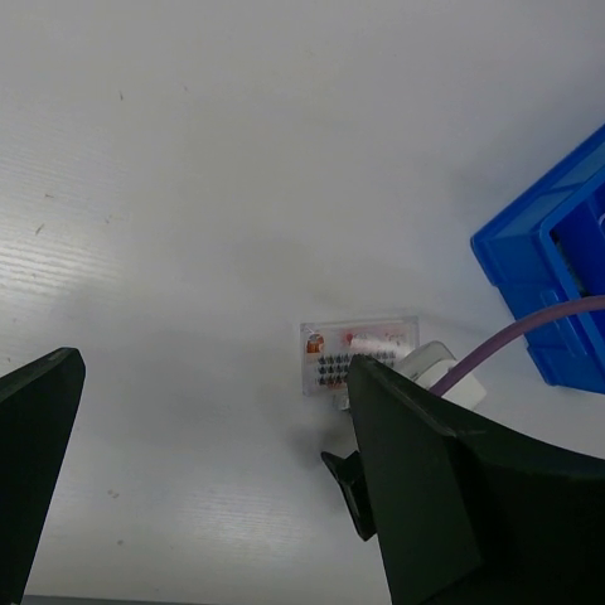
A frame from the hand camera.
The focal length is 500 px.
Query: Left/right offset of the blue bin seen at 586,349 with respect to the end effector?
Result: Roughly 326mm to the right for the blue bin seen at 586,349.
